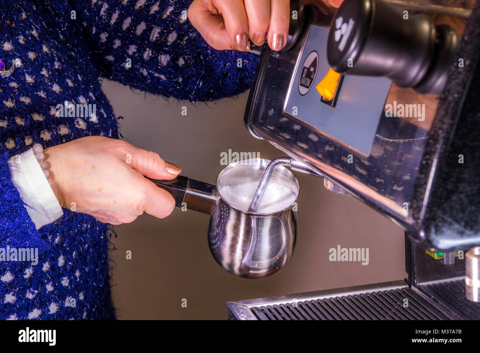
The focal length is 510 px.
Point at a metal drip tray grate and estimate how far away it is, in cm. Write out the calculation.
Pixel: (344, 306)
Edge pixels: (229, 308), (451, 315)
Span in the image = √((451 - 229)² + (315 - 308)²) = 222 px
Real span ≈ 25.2 cm
Depth = focal length × real span / span in the image = 510 × 25.2 / 222 = 57.9 cm
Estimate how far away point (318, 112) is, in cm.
45.8
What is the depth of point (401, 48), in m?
0.368
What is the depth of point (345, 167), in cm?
42.6
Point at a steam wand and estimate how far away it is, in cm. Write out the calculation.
Pixel: (270, 173)
Edge pixels: (248, 209), (299, 161)
Span in the image = √((299 - 248)² + (209 - 161)²) = 70 px
Real span ≈ 7.5 cm
Depth = focal length × real span / span in the image = 510 × 7.5 / 70 = 54.6 cm
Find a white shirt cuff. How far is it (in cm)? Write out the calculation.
Pixel: (34, 188)
Edge pixels: (19, 155), (50, 222)
Span in the image = √((50 - 19)² + (222 - 155)²) = 74 px
Real span ≈ 8.0 cm
Depth = focal length × real span / span in the image = 510 × 8.0 / 74 = 55.1 cm
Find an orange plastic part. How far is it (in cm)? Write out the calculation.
Pixel: (328, 84)
Edge pixels: (323, 97), (334, 71)
Span in the image = √((334 - 323)² + (97 - 71)²) = 28 px
Real span ≈ 2.4 cm
Depth = focal length × real span / span in the image = 510 × 2.4 / 28 = 43.7 cm
